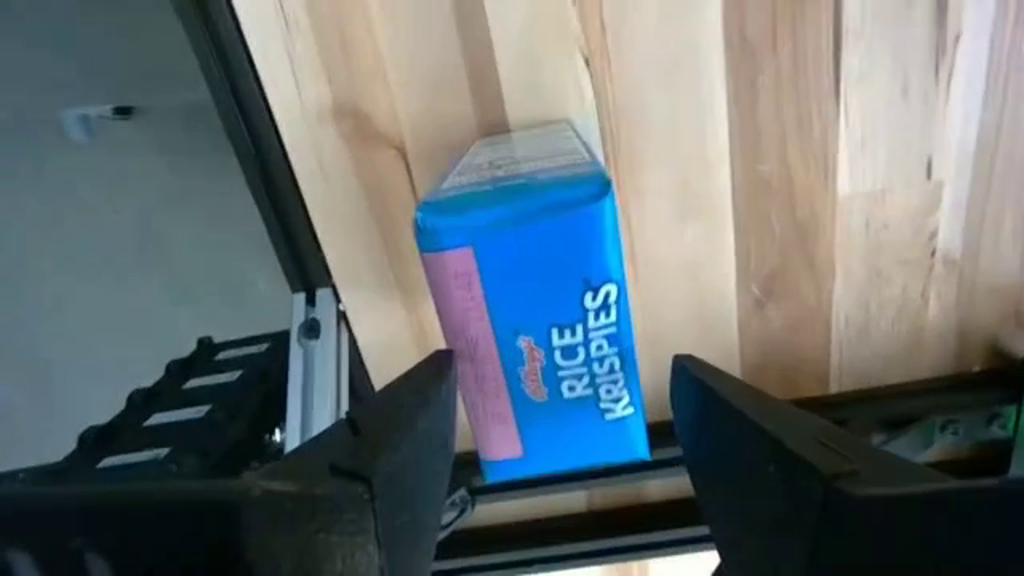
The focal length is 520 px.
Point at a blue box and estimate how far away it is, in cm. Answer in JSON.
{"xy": [528, 304], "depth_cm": 10.4}
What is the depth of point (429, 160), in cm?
21.9
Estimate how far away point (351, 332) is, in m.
0.256
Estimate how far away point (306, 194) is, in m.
0.226
